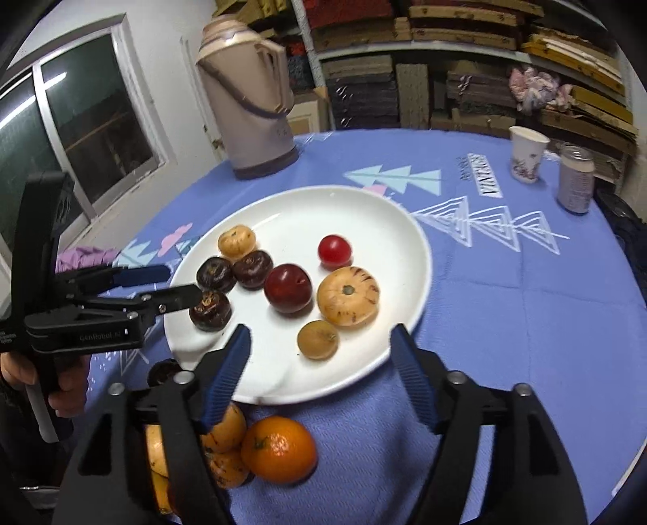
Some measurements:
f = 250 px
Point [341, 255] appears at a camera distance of 8.7 inches.
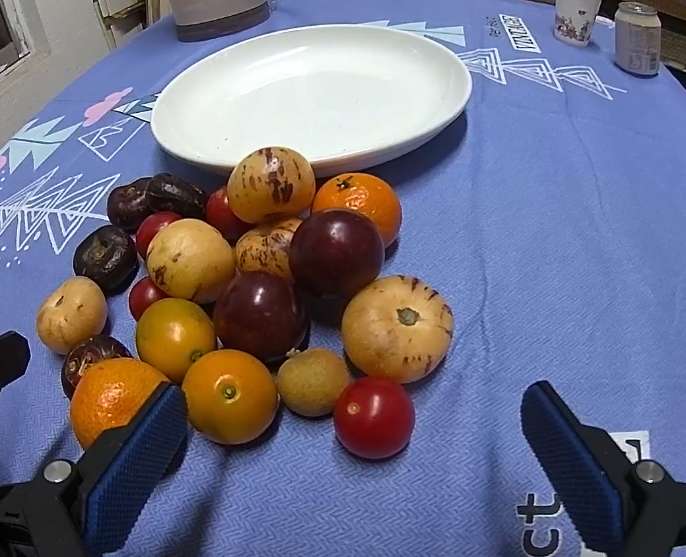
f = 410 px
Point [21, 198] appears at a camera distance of 11.6 inches.
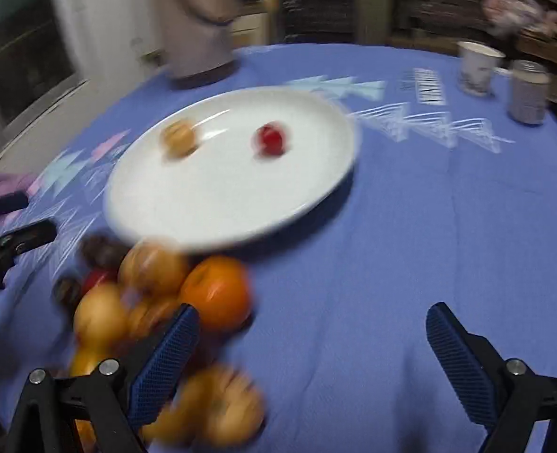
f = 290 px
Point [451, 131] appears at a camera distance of 11.7 inches.
